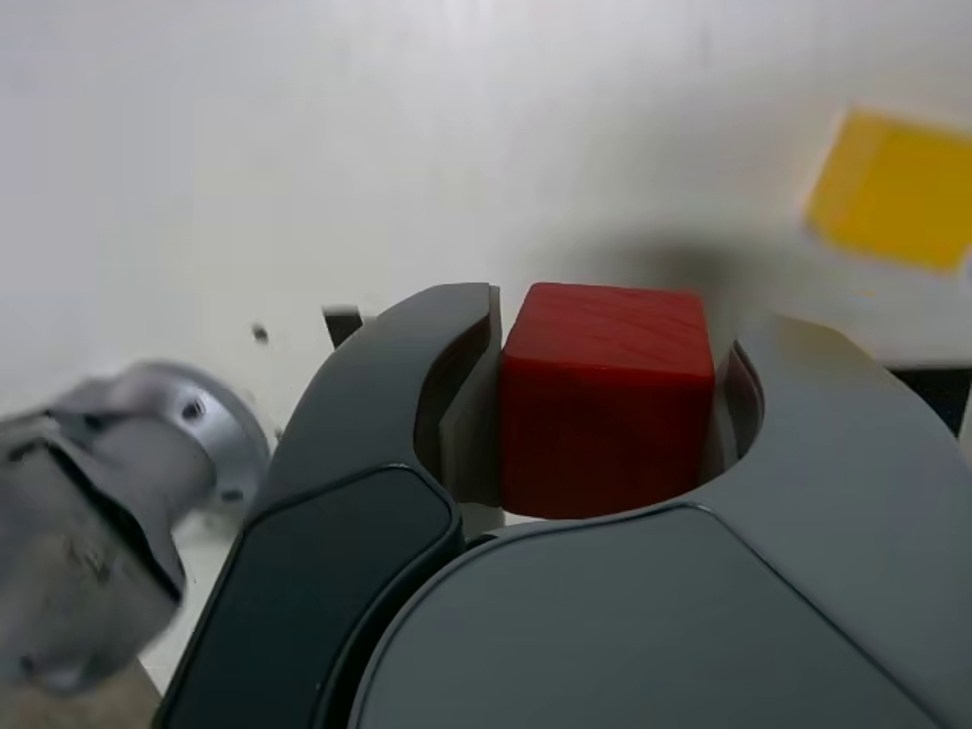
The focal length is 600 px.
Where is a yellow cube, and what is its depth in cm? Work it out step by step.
Position in the image: (893, 190)
Edge pixels: (882, 258), (911, 121)
Size in the image = √((911 − 882)² + (258 − 121)²) = 140 px
Real size ≈ 4.2 cm
Depth = focal length × real size ÷ size in the image = 600 × 4.2 ÷ 140 = 18.0 cm
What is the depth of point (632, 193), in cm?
23.3
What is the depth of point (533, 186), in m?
0.240
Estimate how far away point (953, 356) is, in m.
0.238
